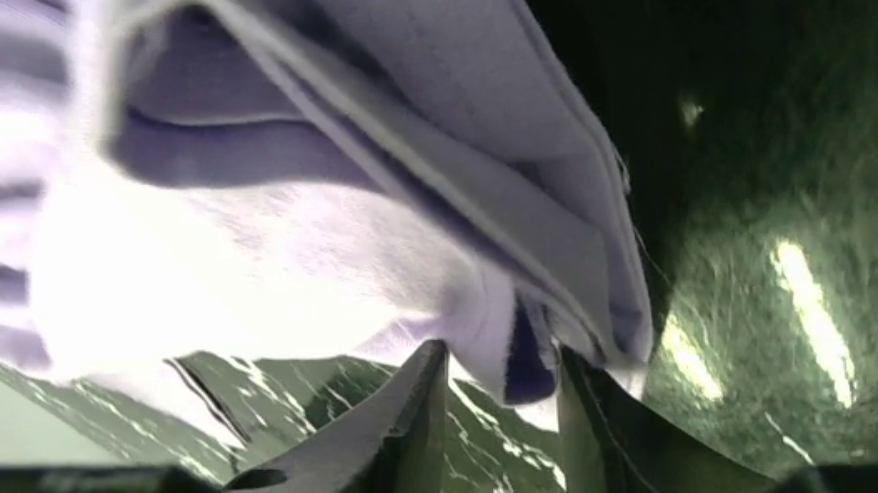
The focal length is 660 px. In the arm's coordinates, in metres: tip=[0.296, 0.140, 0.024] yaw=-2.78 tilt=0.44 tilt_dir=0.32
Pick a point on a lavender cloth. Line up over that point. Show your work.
Lavender cloth: at (280, 124)
Spot straight below the gripper: (506, 346)
Error right in the image ≈ -0.042 m
Error up in the image ≈ 0.053 m
Image right, in the arm's axes = (cos(yaw), sin(yaw)) = (cos(-2.78), sin(-2.78)) = (-0.935, -0.354)
Image up, in the arm's axes = (-sin(yaw), cos(yaw)) = (0.354, -0.935)
Move = error right · image right + error up · image up = -0.042 · (-0.935, -0.354) + 0.053 · (0.354, -0.935) = (0.058, -0.035) m
New position = tip + move = (0.296, 0.140) + (0.058, -0.035) = (0.354, 0.105) m
Length of the move = √(0.058² + (-0.035)²) = 0.068 m
Lined up before the move (within 0.02 m)? 0.068 ≥ 0.02, so no
